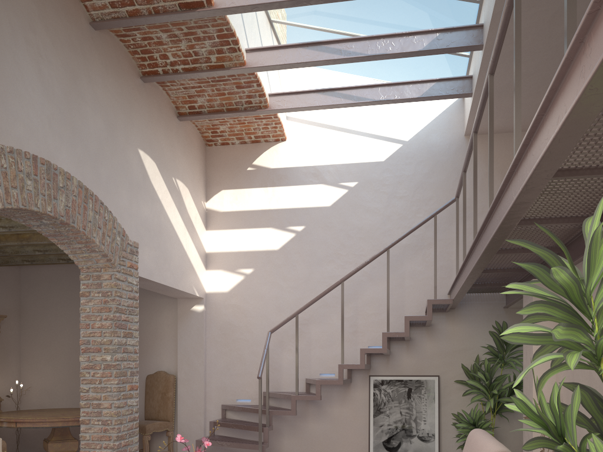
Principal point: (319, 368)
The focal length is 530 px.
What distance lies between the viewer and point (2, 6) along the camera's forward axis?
3735 millimetres

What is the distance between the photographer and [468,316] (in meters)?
6.86

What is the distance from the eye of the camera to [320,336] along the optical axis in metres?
7.19

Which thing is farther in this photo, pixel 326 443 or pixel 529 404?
pixel 326 443

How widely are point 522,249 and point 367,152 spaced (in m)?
3.56

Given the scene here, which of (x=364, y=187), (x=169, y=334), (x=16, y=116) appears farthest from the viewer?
(x=169, y=334)

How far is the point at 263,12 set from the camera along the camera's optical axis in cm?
613

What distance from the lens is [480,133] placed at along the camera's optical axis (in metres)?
6.81

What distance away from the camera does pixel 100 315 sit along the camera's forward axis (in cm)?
519

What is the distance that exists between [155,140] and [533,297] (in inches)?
173

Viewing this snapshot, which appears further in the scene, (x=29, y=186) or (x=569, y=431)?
(x=29, y=186)

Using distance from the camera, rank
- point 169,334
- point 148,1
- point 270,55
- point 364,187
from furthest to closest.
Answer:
1. point 169,334
2. point 364,187
3. point 270,55
4. point 148,1

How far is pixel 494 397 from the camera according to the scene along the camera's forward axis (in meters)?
6.09

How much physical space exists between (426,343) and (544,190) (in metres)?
4.12

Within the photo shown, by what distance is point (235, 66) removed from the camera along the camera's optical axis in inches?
216

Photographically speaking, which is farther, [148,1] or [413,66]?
[413,66]

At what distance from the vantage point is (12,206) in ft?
12.5

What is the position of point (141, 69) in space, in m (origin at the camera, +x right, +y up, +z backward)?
(-1.87, 3.14, -5.59)

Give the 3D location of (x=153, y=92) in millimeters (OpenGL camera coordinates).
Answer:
(-1842, 3077, -5939)

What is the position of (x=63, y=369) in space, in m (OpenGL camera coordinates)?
(-3.76, -0.02, -7.83)

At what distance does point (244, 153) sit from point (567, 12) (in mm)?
6205

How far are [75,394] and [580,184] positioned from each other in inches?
282

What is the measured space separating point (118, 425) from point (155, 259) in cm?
195
